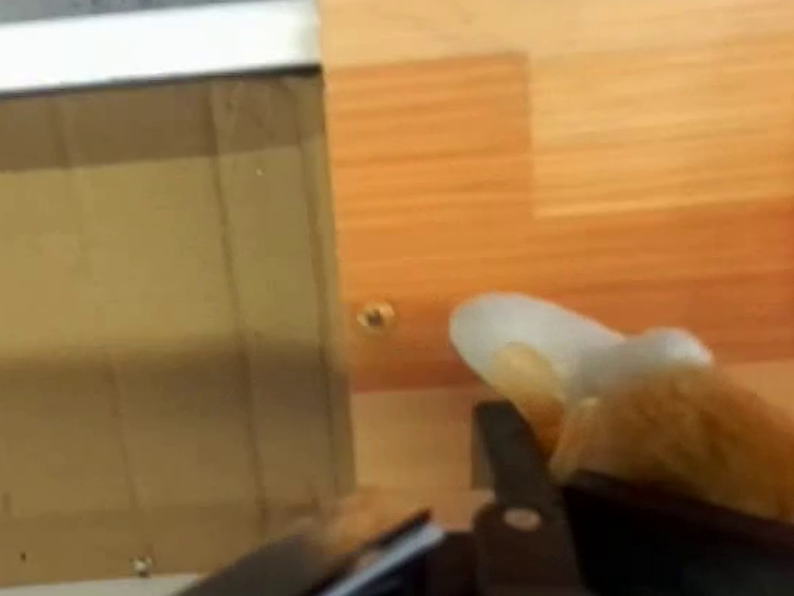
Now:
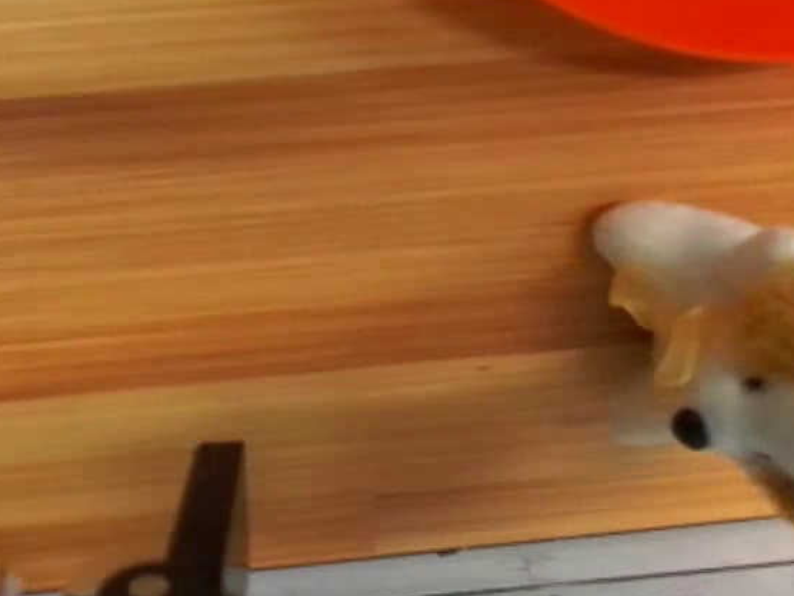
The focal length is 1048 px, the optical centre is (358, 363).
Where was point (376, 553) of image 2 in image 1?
out of view
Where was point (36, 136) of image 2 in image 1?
out of view
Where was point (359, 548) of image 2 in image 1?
out of view
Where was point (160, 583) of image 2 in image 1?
on the gripper
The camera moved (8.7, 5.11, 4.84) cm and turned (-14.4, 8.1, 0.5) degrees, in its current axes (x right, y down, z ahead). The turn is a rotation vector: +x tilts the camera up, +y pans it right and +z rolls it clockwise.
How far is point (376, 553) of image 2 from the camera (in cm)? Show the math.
In image 1: out of view, so can't triangulate
Depth by eye ≈ 25.2 cm
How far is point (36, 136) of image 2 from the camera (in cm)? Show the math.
In image 1: out of view, so can't triangulate
Depth by eye ≈ 19.5 cm
